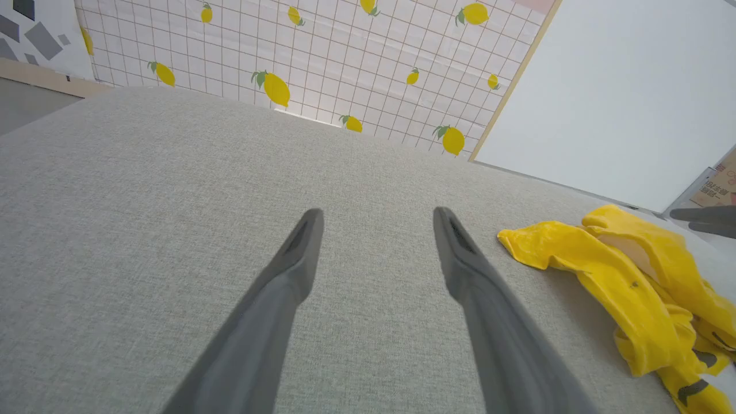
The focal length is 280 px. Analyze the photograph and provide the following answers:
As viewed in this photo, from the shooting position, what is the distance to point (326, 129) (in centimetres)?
40.1

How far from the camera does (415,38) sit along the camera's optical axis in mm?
767

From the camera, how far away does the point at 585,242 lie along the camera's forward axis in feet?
0.80

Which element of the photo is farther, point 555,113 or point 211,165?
point 555,113

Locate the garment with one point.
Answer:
(621, 259)

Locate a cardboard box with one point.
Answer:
(718,183)

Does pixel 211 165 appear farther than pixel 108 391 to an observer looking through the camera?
Yes

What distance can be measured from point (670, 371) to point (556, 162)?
1159mm

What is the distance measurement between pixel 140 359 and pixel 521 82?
1.18 meters

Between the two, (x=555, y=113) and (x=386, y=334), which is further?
(x=555, y=113)

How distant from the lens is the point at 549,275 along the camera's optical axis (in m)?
0.26

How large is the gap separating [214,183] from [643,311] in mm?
349

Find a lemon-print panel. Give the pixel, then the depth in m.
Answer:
(287, 57), 0.807 m

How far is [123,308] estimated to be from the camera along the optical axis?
5.90 inches

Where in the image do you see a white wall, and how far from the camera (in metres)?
(621, 85), 0.964 metres

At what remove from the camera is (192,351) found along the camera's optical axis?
143mm

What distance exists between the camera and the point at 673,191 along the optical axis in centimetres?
123.0

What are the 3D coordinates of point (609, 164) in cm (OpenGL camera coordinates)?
(103.6, 13.5, -115.9)

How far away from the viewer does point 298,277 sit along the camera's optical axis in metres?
0.08

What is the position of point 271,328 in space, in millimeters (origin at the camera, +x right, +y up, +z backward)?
(-22, -31, -64)

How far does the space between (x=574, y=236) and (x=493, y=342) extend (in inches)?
9.72
